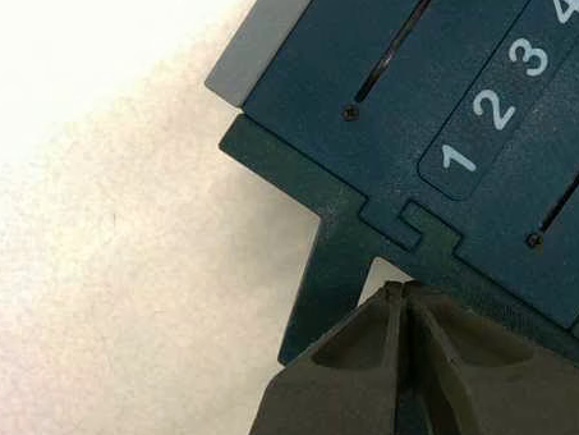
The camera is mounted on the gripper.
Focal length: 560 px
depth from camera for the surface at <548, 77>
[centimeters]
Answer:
12.5
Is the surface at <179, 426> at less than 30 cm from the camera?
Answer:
yes
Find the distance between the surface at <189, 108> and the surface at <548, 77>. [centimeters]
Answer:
9.8
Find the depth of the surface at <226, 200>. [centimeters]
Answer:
16.7
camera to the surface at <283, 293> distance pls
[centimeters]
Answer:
17.0
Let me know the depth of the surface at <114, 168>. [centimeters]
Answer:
16.8
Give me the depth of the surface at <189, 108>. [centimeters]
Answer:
16.4
